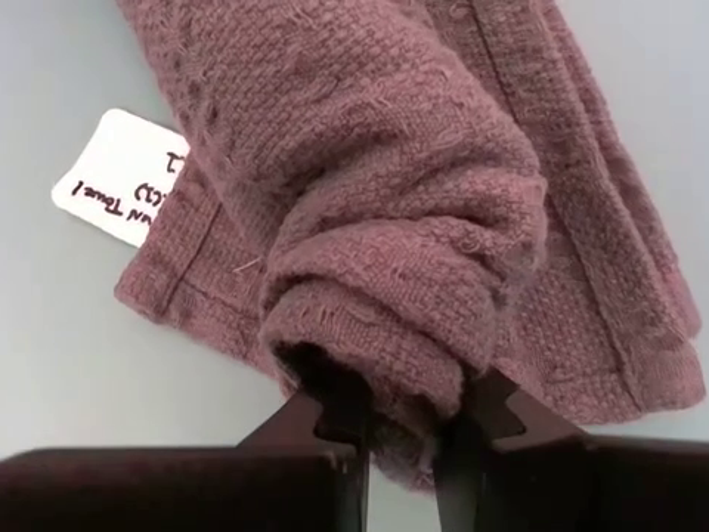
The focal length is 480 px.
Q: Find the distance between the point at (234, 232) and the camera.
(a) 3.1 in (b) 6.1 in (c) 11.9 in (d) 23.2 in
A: b
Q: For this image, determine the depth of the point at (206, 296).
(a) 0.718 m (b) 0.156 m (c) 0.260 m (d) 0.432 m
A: b
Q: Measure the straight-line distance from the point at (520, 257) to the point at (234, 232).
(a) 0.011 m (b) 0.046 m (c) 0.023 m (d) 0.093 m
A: d
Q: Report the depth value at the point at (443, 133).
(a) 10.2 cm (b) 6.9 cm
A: a
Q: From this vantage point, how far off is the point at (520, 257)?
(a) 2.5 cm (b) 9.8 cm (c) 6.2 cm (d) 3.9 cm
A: b
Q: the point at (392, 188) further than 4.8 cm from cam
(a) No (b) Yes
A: b
